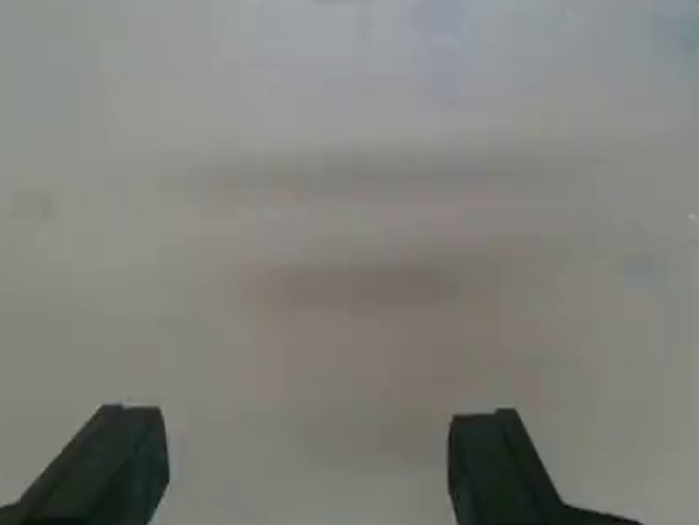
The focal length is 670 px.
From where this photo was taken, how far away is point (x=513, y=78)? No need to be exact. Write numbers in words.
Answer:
forty-nine centimetres
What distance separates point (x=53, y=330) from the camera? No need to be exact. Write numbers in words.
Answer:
fifty-seven centimetres
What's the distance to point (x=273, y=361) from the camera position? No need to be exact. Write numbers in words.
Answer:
fifty-seven centimetres
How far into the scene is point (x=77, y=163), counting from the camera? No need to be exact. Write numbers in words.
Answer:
fifty-three centimetres
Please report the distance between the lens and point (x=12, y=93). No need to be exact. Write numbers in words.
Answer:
fifty-one centimetres
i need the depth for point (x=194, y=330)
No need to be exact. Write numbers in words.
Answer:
fifty-seven centimetres
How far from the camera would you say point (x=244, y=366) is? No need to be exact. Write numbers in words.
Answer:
fifty-seven centimetres
